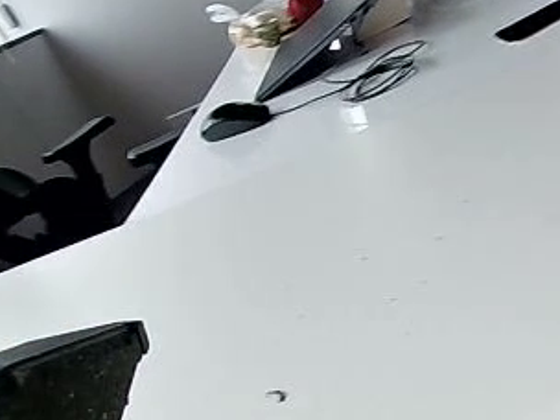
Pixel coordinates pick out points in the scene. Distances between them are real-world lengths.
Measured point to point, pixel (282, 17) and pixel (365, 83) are 45.5 cm apart.
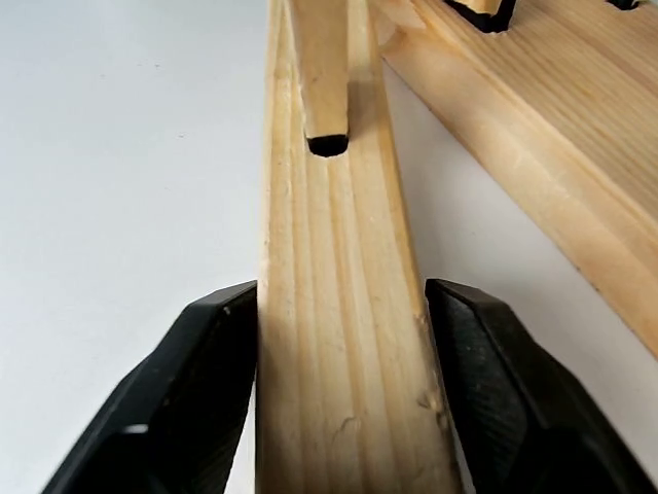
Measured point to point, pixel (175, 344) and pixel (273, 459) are 3.1 cm apart.
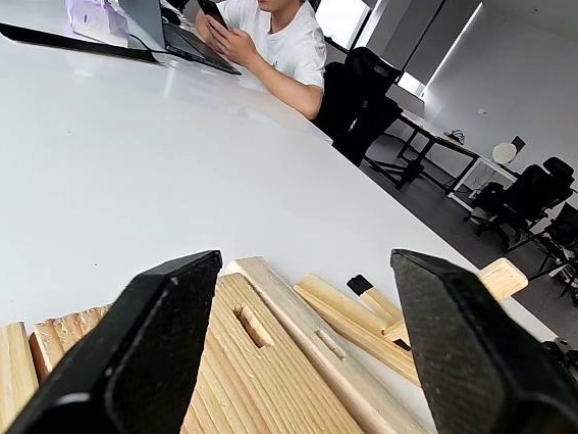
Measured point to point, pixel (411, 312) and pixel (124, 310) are 7.0 cm apart.
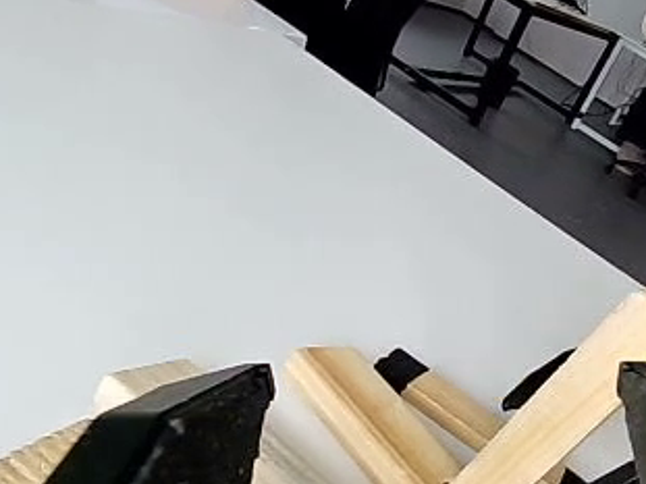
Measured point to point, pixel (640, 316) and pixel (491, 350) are 19.9 cm apart.
